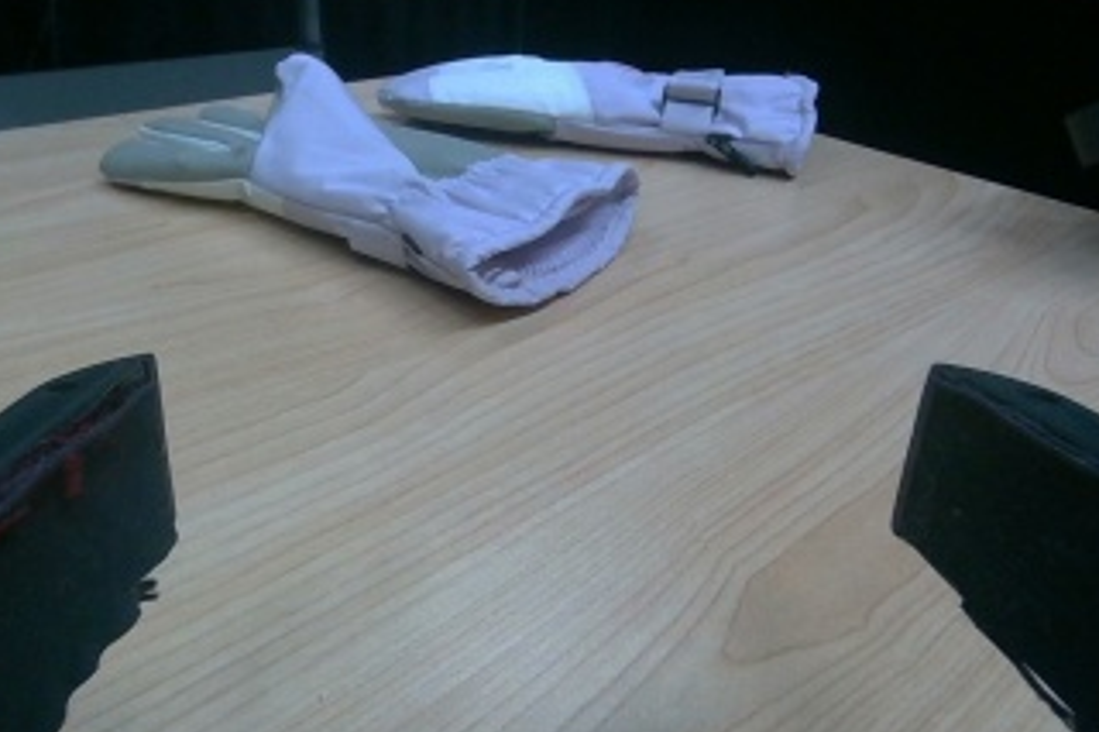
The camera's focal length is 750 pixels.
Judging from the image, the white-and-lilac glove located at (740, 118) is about 0.24 m long.
